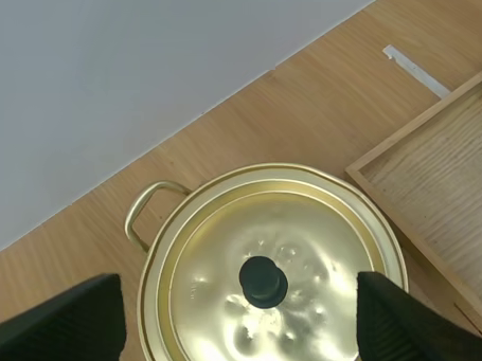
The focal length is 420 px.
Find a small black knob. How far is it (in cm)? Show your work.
Location: (262, 278)
Endpoints: (247, 298), (277, 268)
Apparent span = sqrt((277 - 247)^2 + (298 - 268)^2) = 42 px
Physical span: about 2.4 cm
Depth = focal length * physical span / apparent span = 420 * 2.4 / 42 = 24.0 cm
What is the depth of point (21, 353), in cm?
7.2
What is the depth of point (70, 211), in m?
0.391
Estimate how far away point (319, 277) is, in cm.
25.3
